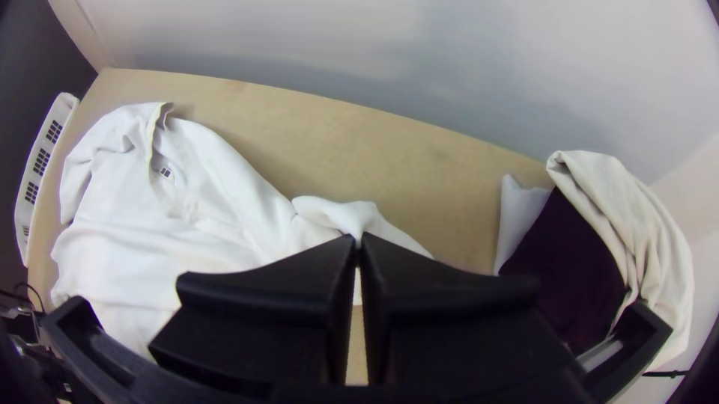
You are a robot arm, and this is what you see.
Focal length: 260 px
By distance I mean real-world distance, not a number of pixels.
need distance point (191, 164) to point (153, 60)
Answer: Roughly 630 mm in a straight line.
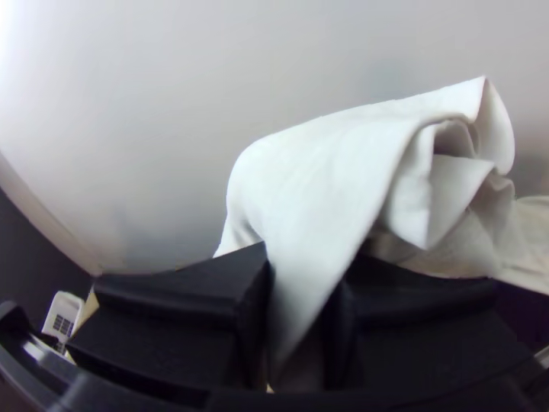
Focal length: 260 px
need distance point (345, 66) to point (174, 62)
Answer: Roughly 243 mm in a straight line.
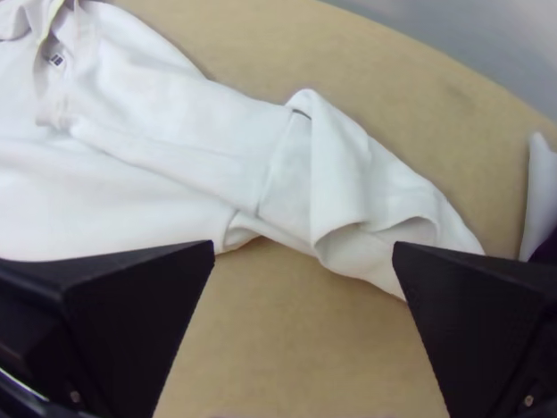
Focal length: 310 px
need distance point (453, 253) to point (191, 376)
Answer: Roughly 159 mm in a straight line.
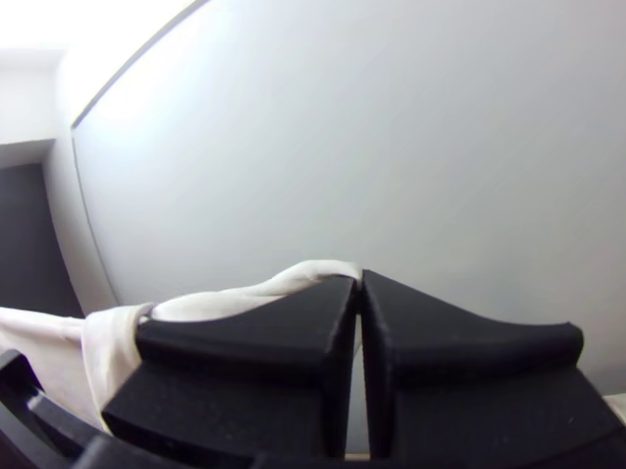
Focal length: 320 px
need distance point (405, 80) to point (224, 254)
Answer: Roughly 578 mm in a straight line.
